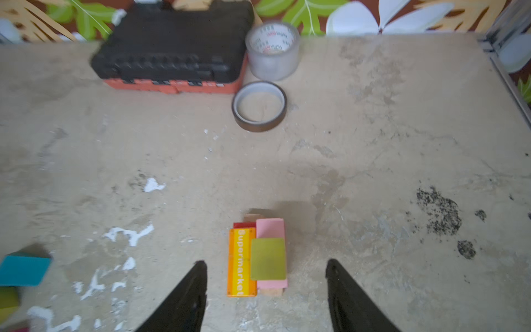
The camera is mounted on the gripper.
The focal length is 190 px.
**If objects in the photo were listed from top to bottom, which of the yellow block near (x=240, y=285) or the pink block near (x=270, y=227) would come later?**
The yellow block

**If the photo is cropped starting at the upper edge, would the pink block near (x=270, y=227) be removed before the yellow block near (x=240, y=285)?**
Yes

